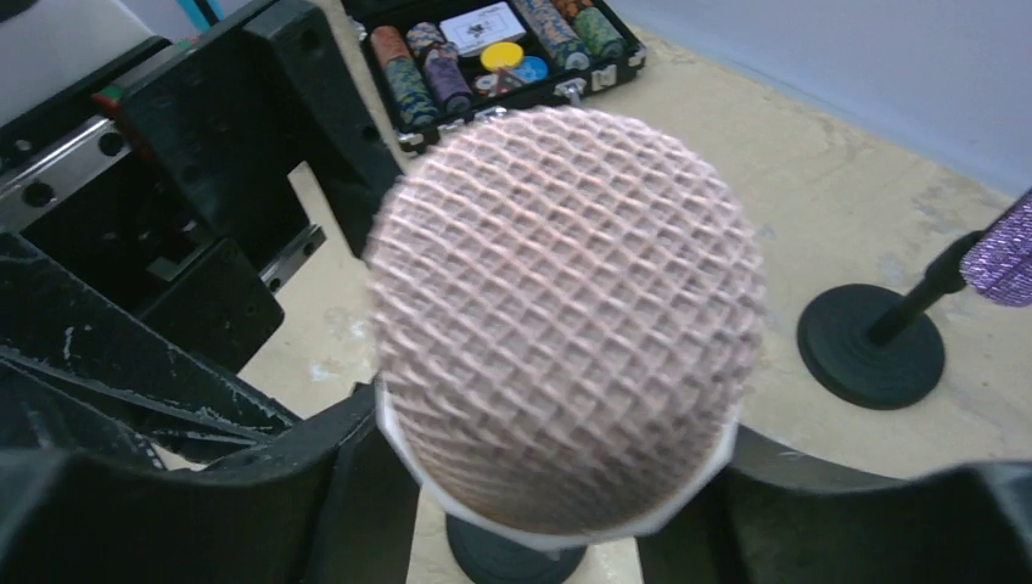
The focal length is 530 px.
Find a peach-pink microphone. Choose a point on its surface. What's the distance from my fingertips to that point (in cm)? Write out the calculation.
Where the fingertips would meet: pixel (519, 393), depth ≈ 14.8 cm
Peach-pink microphone: pixel (564, 256), depth ≈ 7.3 cm
Forward = object depth − fingertip depth = 7.3 − 14.8 = -7.5 cm
Right of the fingertips ≈ 0.7 cm
Down from the fingertips ≈ -3.2 cm
Straight-line distance = √(forward² + right² + down²) = √((-7.5)² + 0.7² + (-3.2)²) = 8.2 cm
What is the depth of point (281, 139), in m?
0.169
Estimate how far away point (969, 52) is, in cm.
47.3
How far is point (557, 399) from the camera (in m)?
0.068
